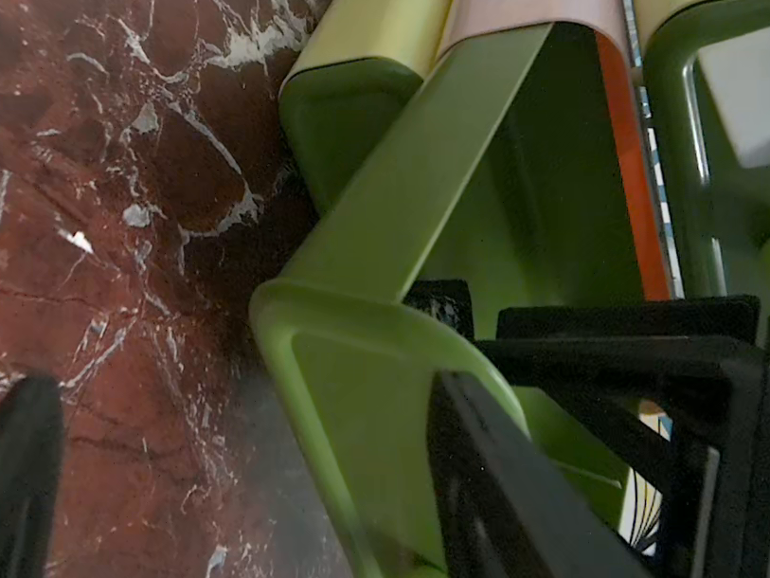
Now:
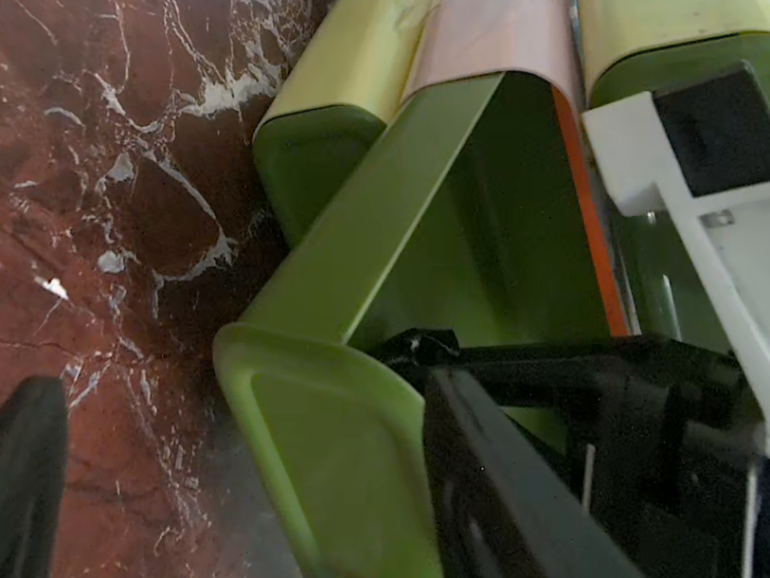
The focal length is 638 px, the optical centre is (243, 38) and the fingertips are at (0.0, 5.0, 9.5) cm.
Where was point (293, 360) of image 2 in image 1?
[339, 318]
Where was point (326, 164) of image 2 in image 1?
[358, 119]
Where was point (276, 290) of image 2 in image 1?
[318, 246]
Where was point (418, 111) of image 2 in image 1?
[459, 63]
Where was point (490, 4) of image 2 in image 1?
out of view
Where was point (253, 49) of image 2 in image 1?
[278, 1]
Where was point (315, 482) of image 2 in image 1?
[350, 441]
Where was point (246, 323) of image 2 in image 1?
[287, 280]
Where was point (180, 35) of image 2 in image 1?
out of view
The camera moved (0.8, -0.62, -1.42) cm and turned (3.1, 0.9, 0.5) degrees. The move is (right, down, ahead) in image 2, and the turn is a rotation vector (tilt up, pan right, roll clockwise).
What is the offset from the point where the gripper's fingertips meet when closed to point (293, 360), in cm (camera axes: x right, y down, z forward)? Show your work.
In image 1: (339, 318)
Lens distortion: small
Corrected for the turn = (339, 318) rotated by (-3.1, -0.9, -0.5) degrees = (334, 359)
Shift in x = 334 − 293 = 41 px
Pixels from centre = 334 − 243 = 91 px
Depth = (focal length × move right − pixels from centre × move ahead) ÷ shift = (638 × 0.8 − 91 × (-1.42)) ÷ 41 = (510.4 − (-129.22)) ÷ 41 = 639.62 ÷ 41 = 15.6 cm
Right of the camera ≈ 1.2 cm
Down from the camera ≈ 7.4 cm
Offset = (right, down, depth) − fingertips = (1.2, 7.4, 15.6) − (0.0, 5.0, 9.5) = (1.2, 2.4, 6.1) cm
Would closing now pinch that exact spot? no
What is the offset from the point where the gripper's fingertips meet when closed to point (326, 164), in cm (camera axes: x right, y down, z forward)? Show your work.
In image 1: (358, 119)
Lens distortion: small
Corrected for the turn = (358, 119) rotated by (-3.1, -0.9, -0.5) degrees = (349, 153)
Shift in x = 349 − 326 = 23 px
Pixels from centre = 349 − 243 = 106 px
Depth = (focal length × move right − pixels from centre × move ahead) ÷ shift = (638 × 0.8 − 106 × (-1.42)) ÷ 23 = (510.4 − (-150.52)) ÷ 23 = 660.92 ÷ 23 = 28.7 cm
Right of the camera ≈ 3.7 cm
Down from the camera ≈ 5.3 cm
Offset = (right, down, depth) − fingertips = (3.7, 5.3, 28.7) − (0.0, 5.0, 9.5) = (3.7, 0.3, 19.2) cm
Would closing now pinch that exact spot? no
